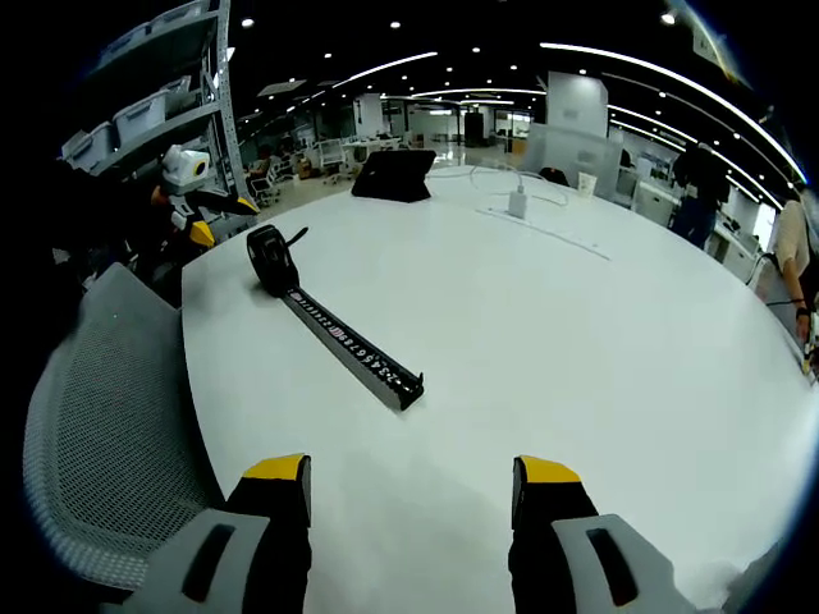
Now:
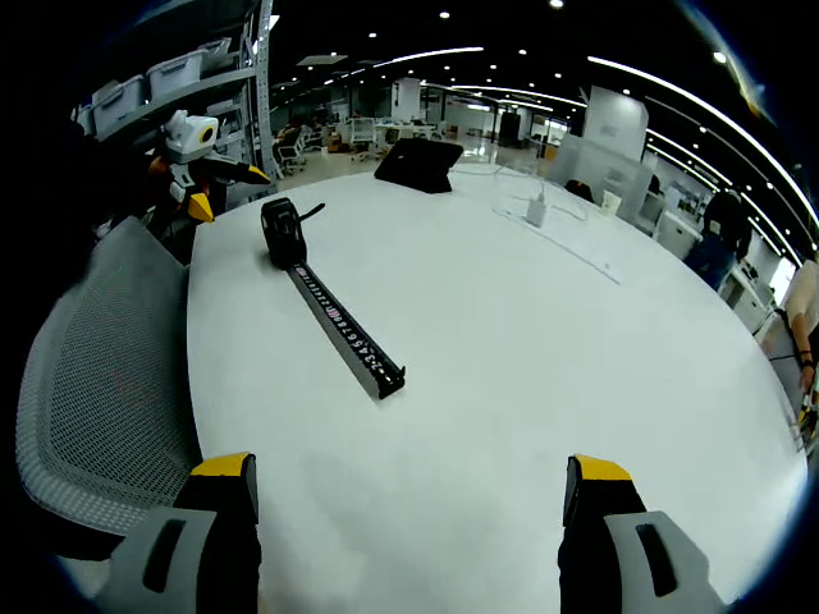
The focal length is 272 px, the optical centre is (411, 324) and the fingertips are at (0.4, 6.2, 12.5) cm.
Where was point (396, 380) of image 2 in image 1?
[415, 389]
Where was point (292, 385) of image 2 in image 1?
[307, 410]
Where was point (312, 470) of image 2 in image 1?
[339, 486]
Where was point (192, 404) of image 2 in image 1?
[204, 443]
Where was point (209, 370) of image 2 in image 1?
[217, 406]
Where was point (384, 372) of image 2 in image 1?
[401, 383]
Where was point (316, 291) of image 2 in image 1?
[315, 313]
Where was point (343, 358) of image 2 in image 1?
[355, 375]
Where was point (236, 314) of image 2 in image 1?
[236, 346]
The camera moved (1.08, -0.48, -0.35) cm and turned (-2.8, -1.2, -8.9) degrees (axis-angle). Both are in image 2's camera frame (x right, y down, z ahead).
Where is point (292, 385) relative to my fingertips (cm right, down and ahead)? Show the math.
In image 1: (307, 410)
Lens distortion: small
Without the rotation = (307, 410) rotated by (2.8, 1.2, 8.9) degrees = (304, 379)
Disparity in x = 304 - 292 = 12 px
Pixels from centre = 304 - 411 = -107 px
Depth = (focal length * move right - pixels from centre * move ahead) / disparity = (272 * 1.08 - (-107) * (-0.35)) / 12 = (293.76 - 37.45) / 12 = 256.31 / 12 = 21.4 cm
Right of the camera ~ -10.2 cm
Down from the camera ~ 5.2 cm
From the fingertips = (right, down, depth) - fingertips = (-10.2, 5.2, 21.4) - (0.4, 6.2, 12.5) = (-10.6, -1.0, 8.9) cm
Would closing now pinch that exact spot? no
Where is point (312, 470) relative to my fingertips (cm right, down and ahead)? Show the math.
In image 1: (339, 486)
Lens distortion: too large to triangulate
Depth ~ 16.2 cm
Right of the camera ~ -6.9 cm
Down from the camera ~ 10.2 cm
From the fingertips = (right, down, depth) - fingertips = (-6.9, 10.2, 16.2) - (0.4, 6.2, 12.5) = (-7.3, 4.0, 3.7) cm
Would closing now pinch that exact spot? no
